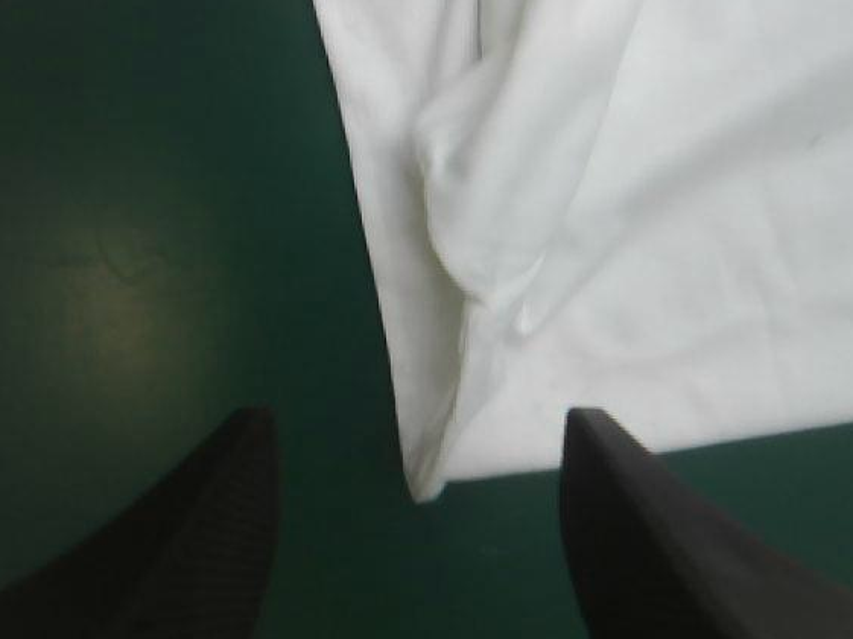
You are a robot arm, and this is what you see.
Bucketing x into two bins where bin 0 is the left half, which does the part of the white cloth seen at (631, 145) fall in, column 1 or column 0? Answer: Column 1.
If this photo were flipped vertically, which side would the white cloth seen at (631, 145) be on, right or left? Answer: Right.
